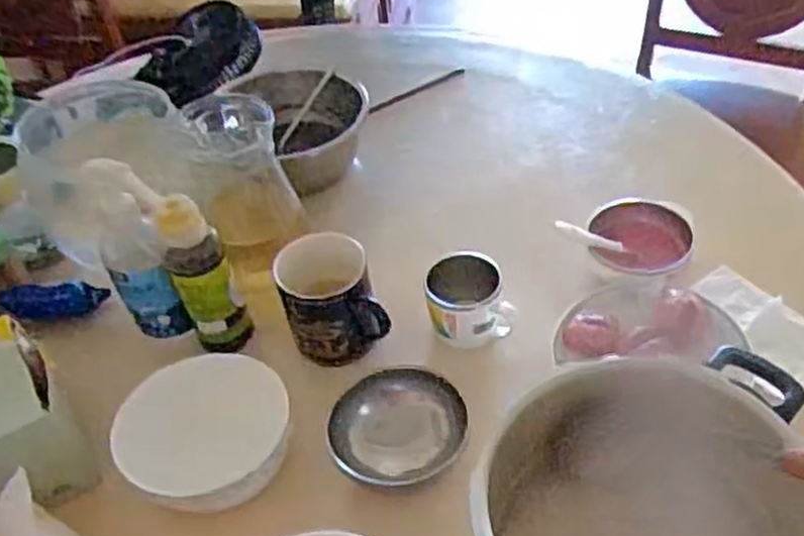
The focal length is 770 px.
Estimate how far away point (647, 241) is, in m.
0.84
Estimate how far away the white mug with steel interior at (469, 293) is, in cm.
80.3
